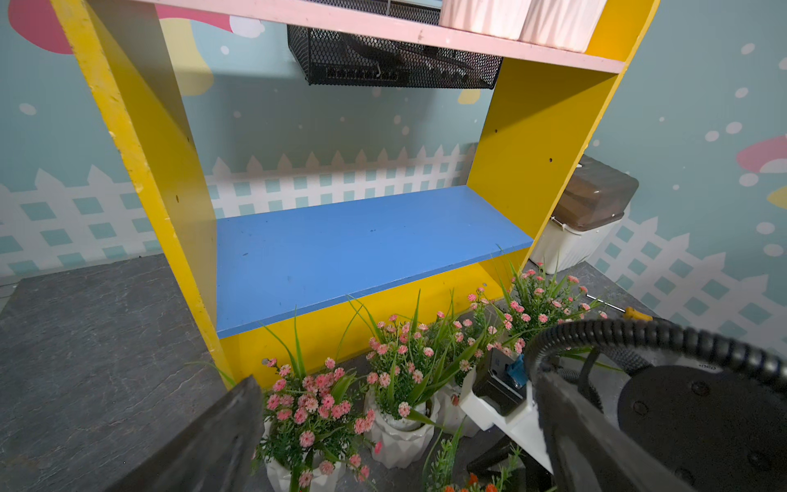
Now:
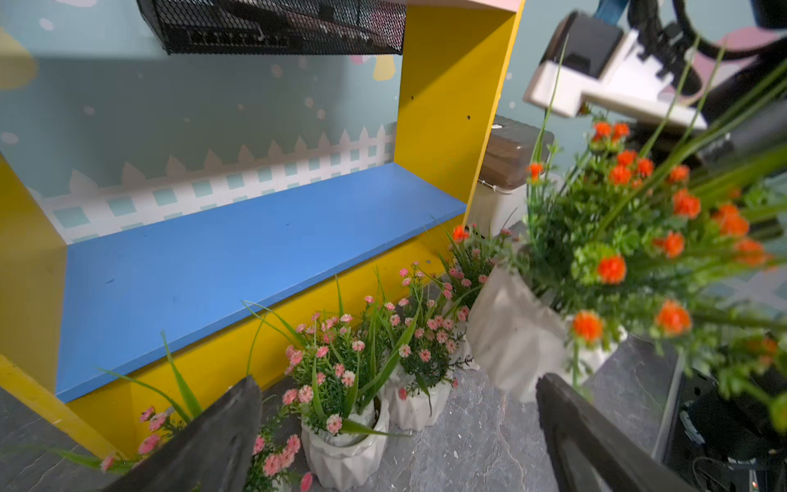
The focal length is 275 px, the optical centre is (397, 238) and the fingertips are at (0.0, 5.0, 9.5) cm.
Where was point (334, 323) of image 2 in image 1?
[411, 328]
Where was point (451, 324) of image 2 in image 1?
[508, 352]
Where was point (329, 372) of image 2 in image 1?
[403, 367]
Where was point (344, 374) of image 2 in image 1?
[414, 371]
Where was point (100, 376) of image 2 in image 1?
[242, 326]
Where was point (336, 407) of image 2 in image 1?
[403, 397]
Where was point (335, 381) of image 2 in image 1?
[406, 376]
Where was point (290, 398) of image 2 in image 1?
[373, 379]
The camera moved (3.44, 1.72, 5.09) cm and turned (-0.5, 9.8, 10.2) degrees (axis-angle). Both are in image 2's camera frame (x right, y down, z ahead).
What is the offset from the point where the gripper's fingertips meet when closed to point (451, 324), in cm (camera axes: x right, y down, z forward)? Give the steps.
In image 1: (508, 352)
Lens distortion: small
Corrected for the turn = (508, 352) rotated by (0.5, -9.8, -10.2) degrees = (473, 327)
Disparity in x = 473 − 451 = 22 px
Pixels from centre = 473 − 397 = 76 px
Depth = (focal length × move right − pixels from centre × move ahead) ÷ disparity = (275 × 3.44 − 76 × 5.09) ÷ 22 = (946 − 386.84) ÷ 22 = 559.16 ÷ 22 = 25.4 cm
Right of the camera ≈ 5.0 cm
Down from the camera ≈ 7.4 cm
Offset = (right, down, depth) − fingertips = (5.0, 7.4, 25.4) − (0.0, 5.0, 9.5) = (5.0, 2.4, 15.9) cm
Would closing now pinch that exact spot? no
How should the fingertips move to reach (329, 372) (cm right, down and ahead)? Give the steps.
In image 1: (403, 367)
Lens distortion: small
Corrected for the turn = (403, 367) rotated by (0.5, -9.8, -10.2) degrees = (379, 366)
Disparity in x = 379 − 329 = 50 px
Pixels from centre = 379 − 397 = -18 px
Depth = (focal length × move right − pixels from centre × move ahead) ÷ disparity = (275 × 3.44 − (-18) × 5.09) ÷ 50 = (946 − (-91.62)) ÷ 50 = 1037.62 ÷ 50 = 20.8 cm
Right of the camera ≈ -5.1 cm
Down from the camera ≈ 9.5 cm
Offset = (right, down, depth) − fingertips = (-5.1, 9.5, 20.8) − (0.0, 5.0, 9.5) = (-5.1, 4.5, 11.3) cm
Would closing now pinch that exact spot? no
